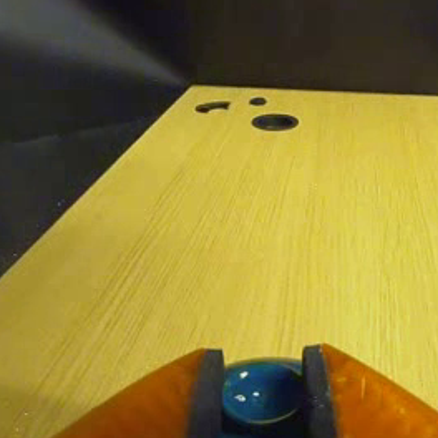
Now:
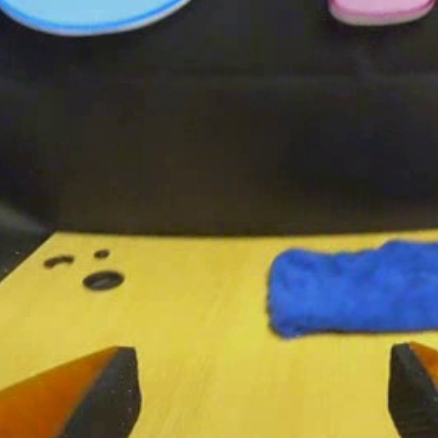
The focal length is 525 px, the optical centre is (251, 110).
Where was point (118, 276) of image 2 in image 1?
[289, 118]
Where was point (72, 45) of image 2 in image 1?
out of view
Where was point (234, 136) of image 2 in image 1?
out of view
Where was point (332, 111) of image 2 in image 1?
out of view
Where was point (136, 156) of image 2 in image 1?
out of view
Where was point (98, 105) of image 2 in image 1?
out of view
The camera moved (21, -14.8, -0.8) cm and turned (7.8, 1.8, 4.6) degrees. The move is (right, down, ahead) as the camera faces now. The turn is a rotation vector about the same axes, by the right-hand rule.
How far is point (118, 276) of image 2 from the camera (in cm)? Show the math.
In image 1: (289, 118)
Lens distortion: too large to triangulate
Estimated depth ≈ 63.5 cm
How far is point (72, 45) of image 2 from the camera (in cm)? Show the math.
In image 1: out of view, so can't triangulate
Estimated depth ≈ 59.0 cm
